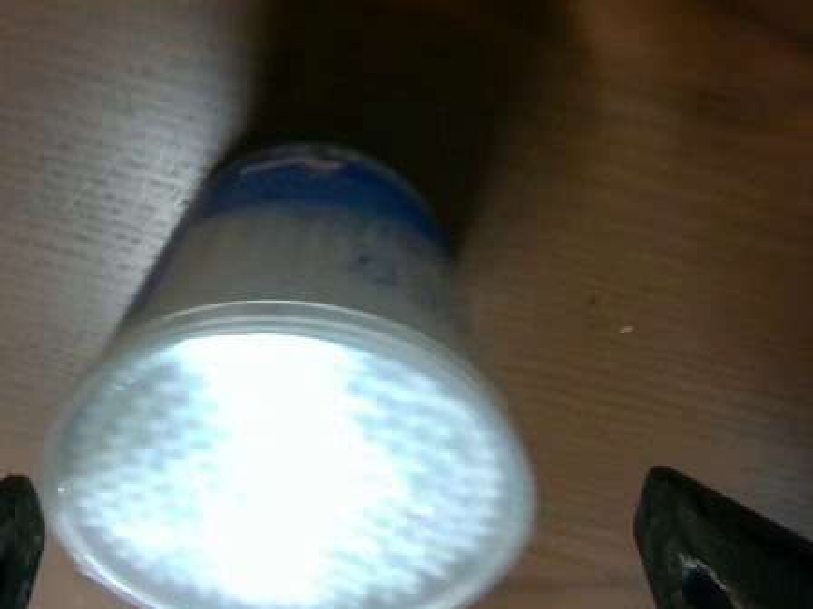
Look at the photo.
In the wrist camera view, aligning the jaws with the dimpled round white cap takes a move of 0.6 cm left and 0.6 cm up.
